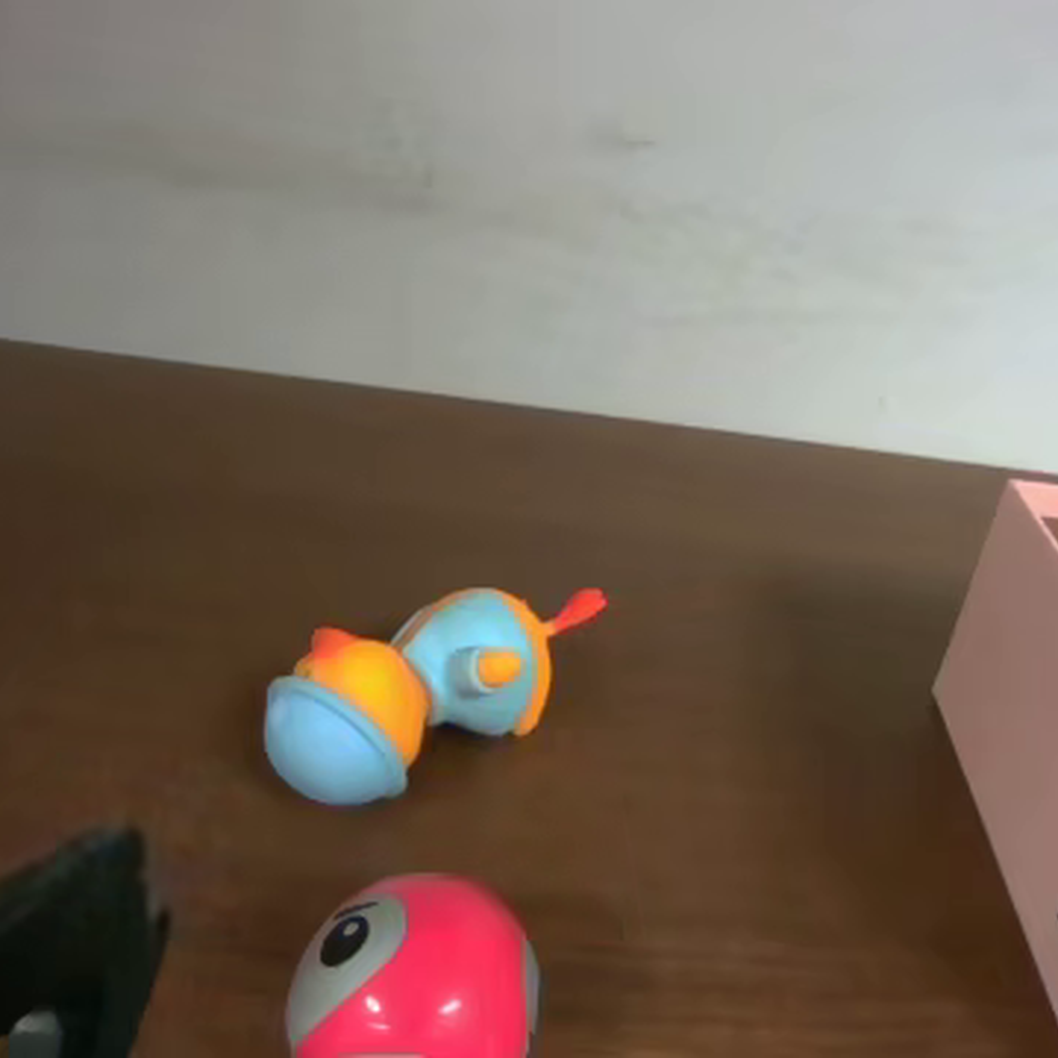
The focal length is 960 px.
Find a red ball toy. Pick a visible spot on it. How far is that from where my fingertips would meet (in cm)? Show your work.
Where the fingertips would meet: at (611, 869), depth: about 9.5 cm
Red ball toy: at (412, 971), depth: about 21.2 cm
Forward = object depth - fingertip depth = 21.2 - 9.5 = 11.7 cm
Right of the fingertips: about -4.6 cm
Down from the fingertips: about 6.4 cm
Straight-line distance = sqrt(forward^2 + right^2 + down^2) = sqrt(11.7^2 + (-4.6)^2 + 6.4^2) = 14.1 cm
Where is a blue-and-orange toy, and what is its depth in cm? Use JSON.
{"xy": [409, 686], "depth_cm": 32.0}
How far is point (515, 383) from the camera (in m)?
0.627
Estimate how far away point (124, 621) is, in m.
0.393
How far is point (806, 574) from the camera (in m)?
0.485
